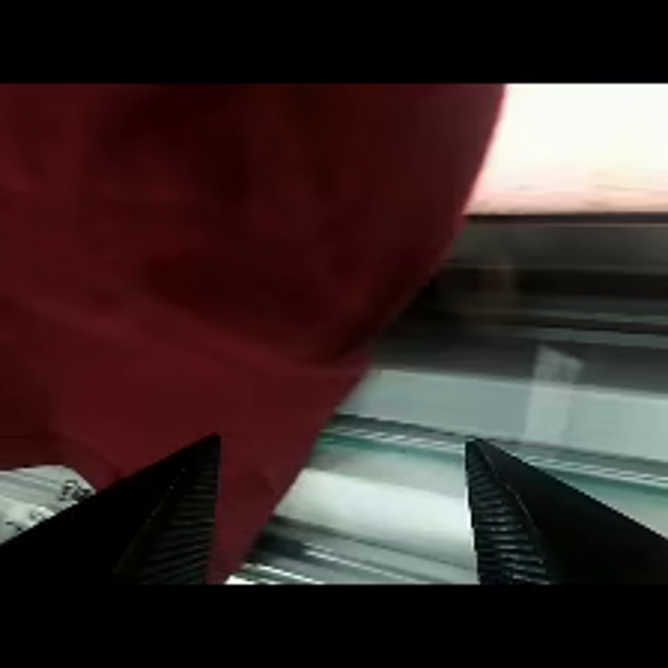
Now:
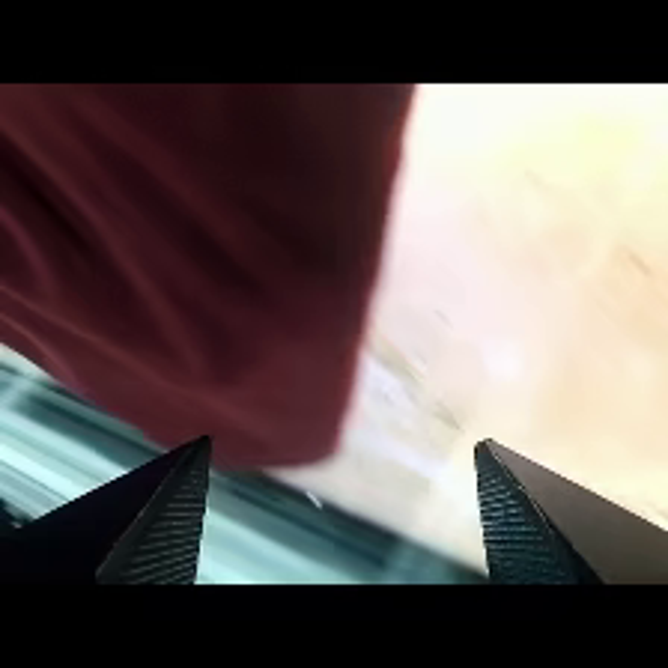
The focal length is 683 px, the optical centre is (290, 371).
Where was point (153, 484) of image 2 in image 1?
on the gripper
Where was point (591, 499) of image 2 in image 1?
on the gripper
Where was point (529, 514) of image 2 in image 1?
on the gripper
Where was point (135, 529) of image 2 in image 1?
on the gripper
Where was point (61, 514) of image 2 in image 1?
on the gripper
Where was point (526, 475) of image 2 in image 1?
on the gripper
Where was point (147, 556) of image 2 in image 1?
on the gripper
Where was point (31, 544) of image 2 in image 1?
on the gripper
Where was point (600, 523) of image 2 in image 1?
on the gripper
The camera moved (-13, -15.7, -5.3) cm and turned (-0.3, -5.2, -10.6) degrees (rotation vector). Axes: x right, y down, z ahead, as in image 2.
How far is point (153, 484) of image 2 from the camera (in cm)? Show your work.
In image 1: it moves with the camera, so can't triangulate
Depth ≈ 14.5 cm
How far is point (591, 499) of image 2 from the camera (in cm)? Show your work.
In image 1: it moves with the camera, so can't triangulate
Depth ≈ 13.6 cm
